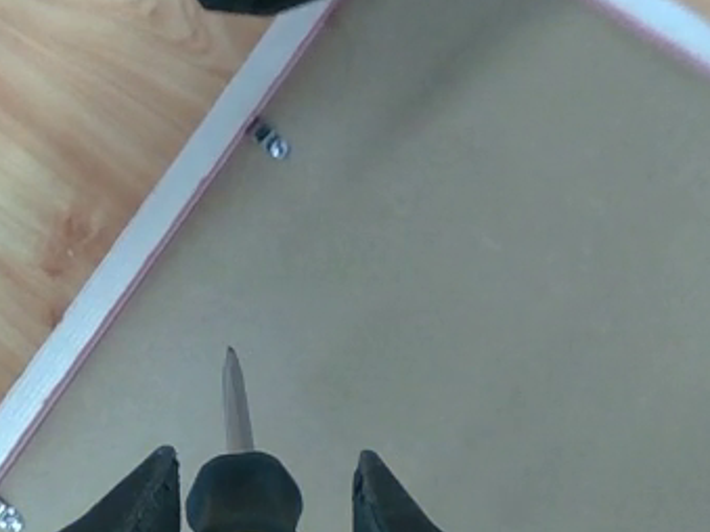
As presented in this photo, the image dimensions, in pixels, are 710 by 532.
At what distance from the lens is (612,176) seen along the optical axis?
1.133 feet

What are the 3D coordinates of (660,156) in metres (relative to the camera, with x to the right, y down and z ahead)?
(0.113, -0.040, 0.346)

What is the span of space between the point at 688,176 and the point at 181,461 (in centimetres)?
21.7

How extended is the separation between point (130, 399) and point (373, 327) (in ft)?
0.32

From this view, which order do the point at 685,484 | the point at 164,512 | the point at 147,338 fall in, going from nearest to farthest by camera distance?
1. the point at 164,512
2. the point at 685,484
3. the point at 147,338

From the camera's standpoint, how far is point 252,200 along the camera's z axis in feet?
1.17

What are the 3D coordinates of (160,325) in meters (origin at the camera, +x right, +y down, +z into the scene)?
(-0.077, 0.024, 0.350)

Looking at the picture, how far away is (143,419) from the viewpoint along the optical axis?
0.34 meters

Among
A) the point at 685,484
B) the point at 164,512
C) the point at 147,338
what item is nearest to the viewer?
the point at 164,512

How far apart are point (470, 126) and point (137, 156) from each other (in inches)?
5.19

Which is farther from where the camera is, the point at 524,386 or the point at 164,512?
the point at 524,386

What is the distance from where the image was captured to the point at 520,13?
14.02 inches

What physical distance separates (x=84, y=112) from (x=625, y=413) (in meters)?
0.24

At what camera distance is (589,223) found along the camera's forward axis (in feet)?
1.13

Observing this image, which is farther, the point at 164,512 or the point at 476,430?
the point at 476,430

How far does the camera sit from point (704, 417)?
1.084 feet

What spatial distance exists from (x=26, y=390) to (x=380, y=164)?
163 millimetres

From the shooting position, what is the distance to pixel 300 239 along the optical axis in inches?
13.82

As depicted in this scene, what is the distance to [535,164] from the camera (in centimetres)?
34.7

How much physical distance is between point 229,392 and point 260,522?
21.8cm

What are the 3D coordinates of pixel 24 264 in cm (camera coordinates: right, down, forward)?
(-13.4, 0.0, 35.8)

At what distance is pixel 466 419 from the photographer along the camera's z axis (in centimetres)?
33.5
